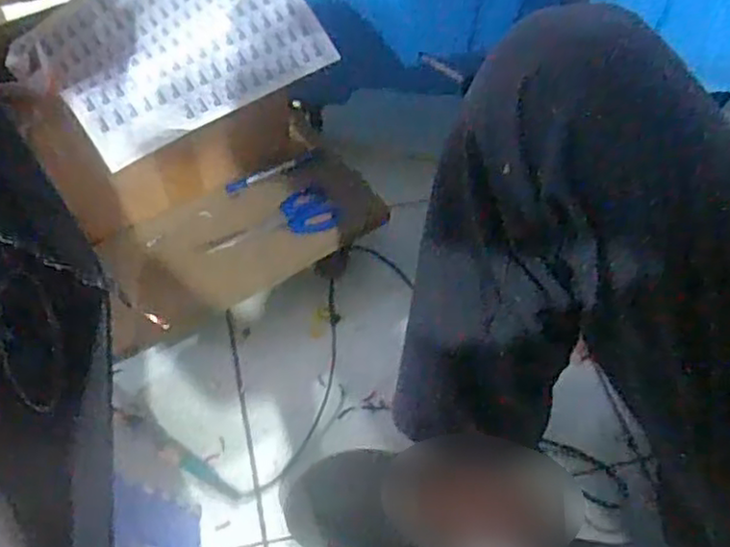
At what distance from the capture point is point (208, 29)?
0.66 metres

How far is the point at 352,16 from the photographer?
2.491 feet

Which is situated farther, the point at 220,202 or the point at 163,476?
the point at 220,202

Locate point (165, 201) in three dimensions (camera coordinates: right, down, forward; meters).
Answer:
(-0.235, -0.084, 0.773)

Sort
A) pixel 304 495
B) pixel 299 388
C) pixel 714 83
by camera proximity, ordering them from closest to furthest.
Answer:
pixel 304 495 < pixel 299 388 < pixel 714 83

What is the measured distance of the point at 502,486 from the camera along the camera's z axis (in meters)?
0.69

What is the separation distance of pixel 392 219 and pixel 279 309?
173mm

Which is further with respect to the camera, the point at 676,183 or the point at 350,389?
the point at 350,389

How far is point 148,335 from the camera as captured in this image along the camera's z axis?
2.284 ft

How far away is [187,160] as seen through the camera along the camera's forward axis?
0.78 meters

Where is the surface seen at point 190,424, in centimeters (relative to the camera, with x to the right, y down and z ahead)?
(-19.3, 16.8, 72.1)

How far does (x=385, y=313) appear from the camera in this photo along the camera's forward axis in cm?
80.0

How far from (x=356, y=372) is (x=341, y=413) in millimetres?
54

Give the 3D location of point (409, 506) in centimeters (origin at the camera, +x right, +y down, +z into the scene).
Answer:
(4.5, 23.9, 67.9)

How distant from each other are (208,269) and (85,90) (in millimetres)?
220

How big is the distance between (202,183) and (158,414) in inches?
10.84

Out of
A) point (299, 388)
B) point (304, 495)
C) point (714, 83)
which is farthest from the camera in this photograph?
point (714, 83)

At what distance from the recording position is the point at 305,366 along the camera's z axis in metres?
0.77

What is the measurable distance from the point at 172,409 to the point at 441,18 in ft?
1.74

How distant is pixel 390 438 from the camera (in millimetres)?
706

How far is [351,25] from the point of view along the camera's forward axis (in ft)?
2.51

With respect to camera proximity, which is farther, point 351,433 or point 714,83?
point 714,83
